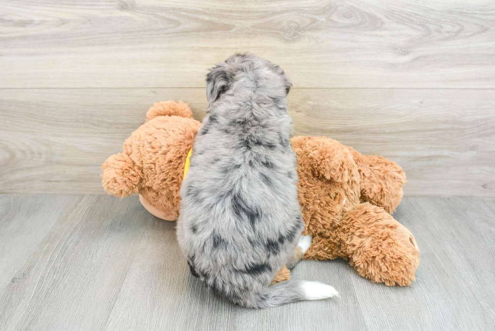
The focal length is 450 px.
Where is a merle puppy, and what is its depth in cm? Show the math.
Location: (246, 189)
Opposite edges: (240, 54), (250, 306)
Size in the image = sqrt((250 - 240)^2 + (306 - 54)^2) = 252 px
Actual size: about 29.1 cm
Distance from the camera = focal length * actual size / size in the image = 450 * 29.1 / 252 = 52.0 cm
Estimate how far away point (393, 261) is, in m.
0.563
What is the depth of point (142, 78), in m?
0.683
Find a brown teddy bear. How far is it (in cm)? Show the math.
Location: (324, 192)
Opposite edges: (124, 146), (412, 235)
Size in the image = sqrt((412 - 124)^2 + (235 - 146)^2) = 301 px
Actual size: about 40.5 cm
Distance from the camera = focal length * actual size / size in the image = 450 * 40.5 / 301 = 60.5 cm
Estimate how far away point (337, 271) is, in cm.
60.3
